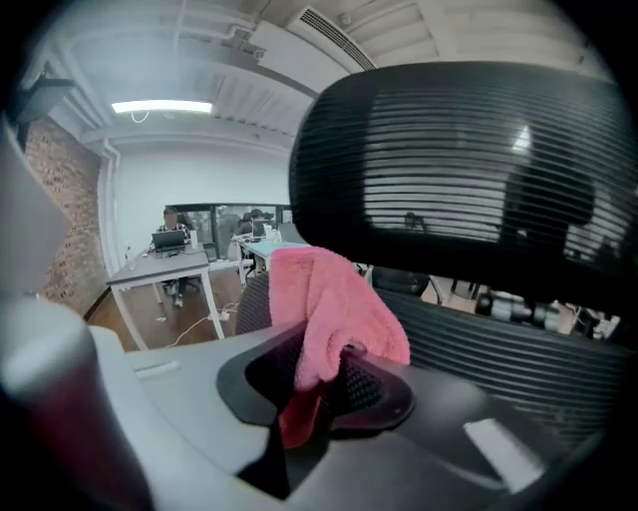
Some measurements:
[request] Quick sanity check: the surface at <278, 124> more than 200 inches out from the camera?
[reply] no
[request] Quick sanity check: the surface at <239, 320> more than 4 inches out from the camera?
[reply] yes
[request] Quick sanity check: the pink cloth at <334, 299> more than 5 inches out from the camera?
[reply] no
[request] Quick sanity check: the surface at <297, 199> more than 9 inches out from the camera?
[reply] no
